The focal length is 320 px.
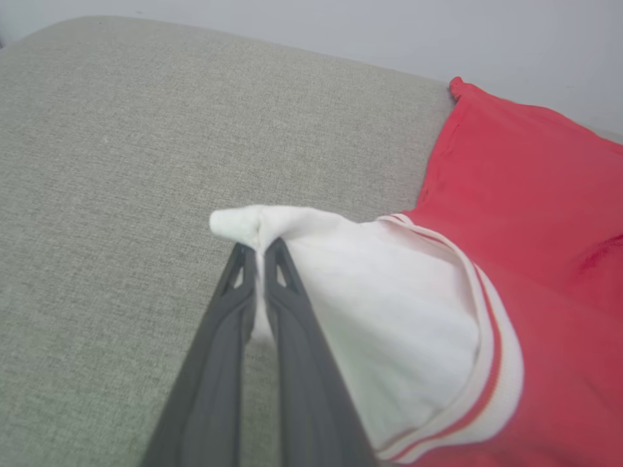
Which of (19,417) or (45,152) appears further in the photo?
(45,152)

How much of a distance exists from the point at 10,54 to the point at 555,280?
48.5cm

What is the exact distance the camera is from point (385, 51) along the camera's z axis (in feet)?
1.767

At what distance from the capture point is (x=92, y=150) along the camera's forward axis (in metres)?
0.190

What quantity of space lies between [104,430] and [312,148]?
20.2 cm

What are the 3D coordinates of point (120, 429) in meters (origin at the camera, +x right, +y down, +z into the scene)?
(-0.074, 0.077, 0.116)

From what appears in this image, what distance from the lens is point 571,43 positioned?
0.511m

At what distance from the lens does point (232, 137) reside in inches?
8.80

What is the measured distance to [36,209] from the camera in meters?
0.157

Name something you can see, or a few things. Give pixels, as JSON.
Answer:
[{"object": "white sleeve", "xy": [376, 311]}]

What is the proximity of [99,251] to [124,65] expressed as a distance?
20.7 centimetres

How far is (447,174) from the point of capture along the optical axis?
25.3 centimetres

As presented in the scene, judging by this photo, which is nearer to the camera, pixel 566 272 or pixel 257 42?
pixel 566 272

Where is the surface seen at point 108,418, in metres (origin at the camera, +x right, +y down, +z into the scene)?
(-0.080, 0.074, 0.117)

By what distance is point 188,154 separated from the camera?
0.204m

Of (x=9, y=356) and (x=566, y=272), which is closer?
(x=9, y=356)

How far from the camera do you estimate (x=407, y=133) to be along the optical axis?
0.275 metres

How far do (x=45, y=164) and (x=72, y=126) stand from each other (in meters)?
0.040
